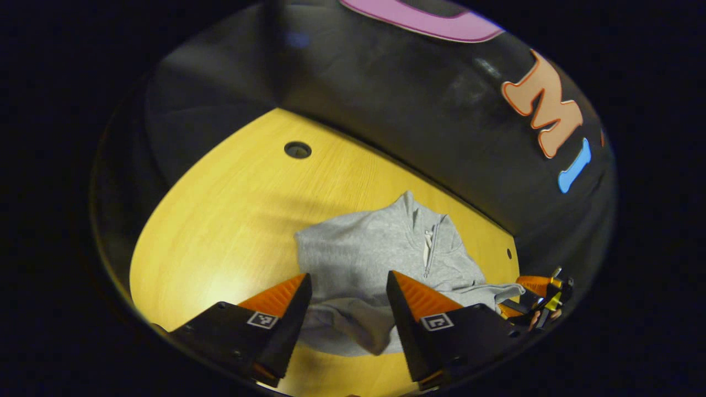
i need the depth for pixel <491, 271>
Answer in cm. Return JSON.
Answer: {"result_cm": 38.6}
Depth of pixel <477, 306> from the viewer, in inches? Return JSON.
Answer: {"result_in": 2.4}
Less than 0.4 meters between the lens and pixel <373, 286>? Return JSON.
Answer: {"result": true}
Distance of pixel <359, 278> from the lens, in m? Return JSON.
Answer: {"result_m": 0.203}
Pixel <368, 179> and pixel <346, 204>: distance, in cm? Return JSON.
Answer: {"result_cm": 9.0}
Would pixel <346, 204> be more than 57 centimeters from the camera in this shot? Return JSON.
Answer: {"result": false}
